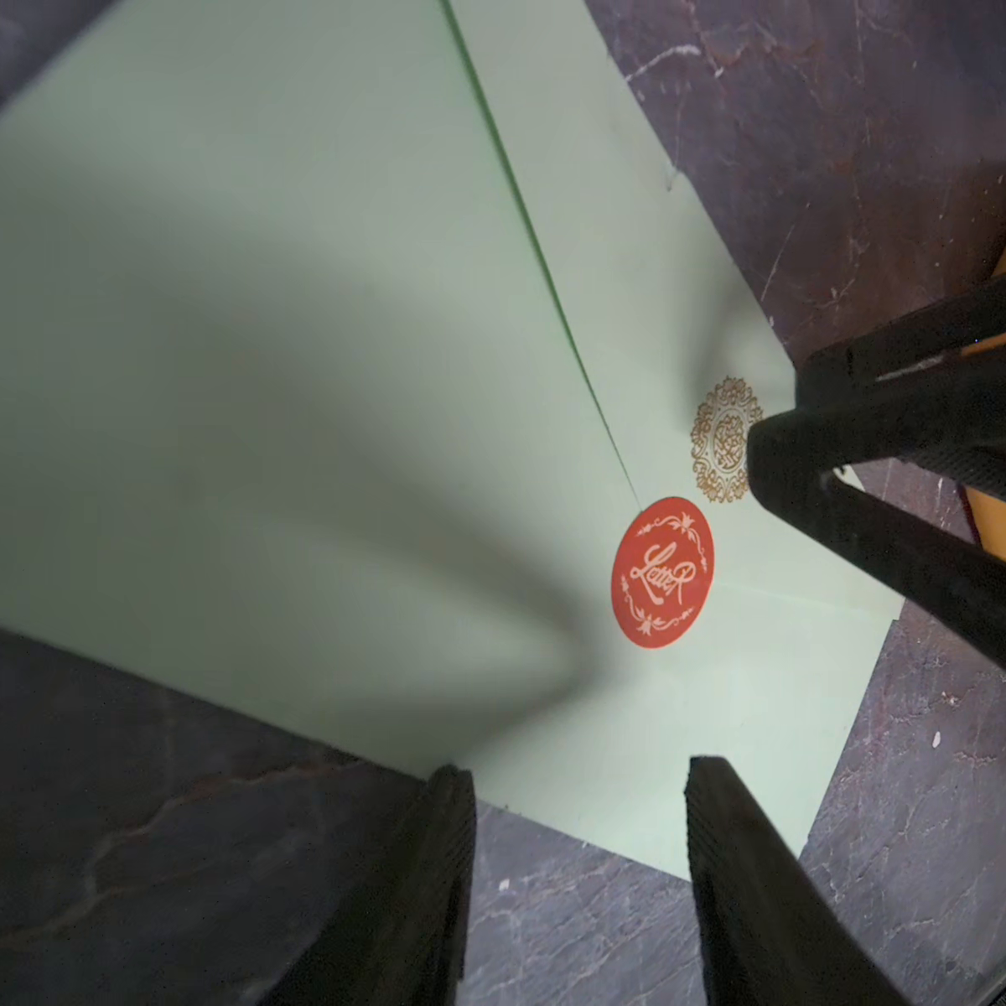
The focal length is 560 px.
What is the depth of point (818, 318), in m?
0.14
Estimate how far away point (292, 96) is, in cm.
6.9
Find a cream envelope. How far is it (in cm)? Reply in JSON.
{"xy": [185, 407], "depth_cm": 6.6}
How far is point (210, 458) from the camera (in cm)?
6.8
